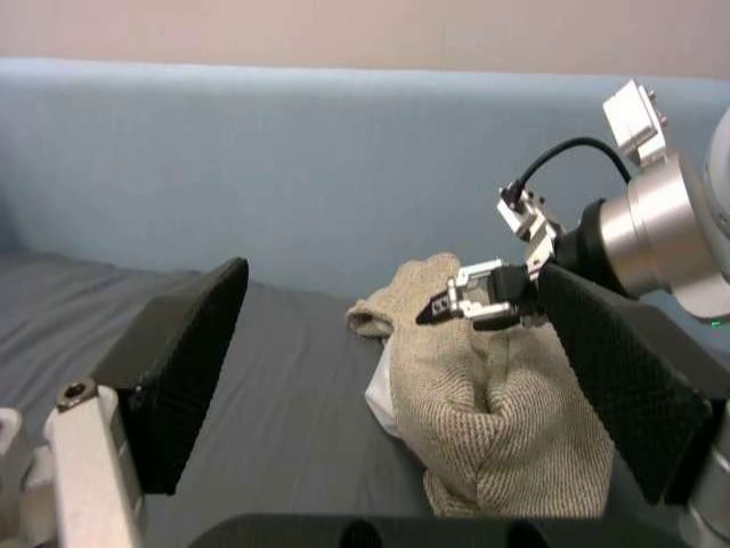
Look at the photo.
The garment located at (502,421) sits 31.8 centimeters from the camera.
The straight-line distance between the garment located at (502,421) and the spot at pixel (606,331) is 24.2 centimeters.
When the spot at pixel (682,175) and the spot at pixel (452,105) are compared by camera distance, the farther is the spot at pixel (452,105).
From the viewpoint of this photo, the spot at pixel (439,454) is 35.0 centimeters away.
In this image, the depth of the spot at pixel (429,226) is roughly 79.8 centimeters.
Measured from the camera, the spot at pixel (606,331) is 9.7 centimeters away.
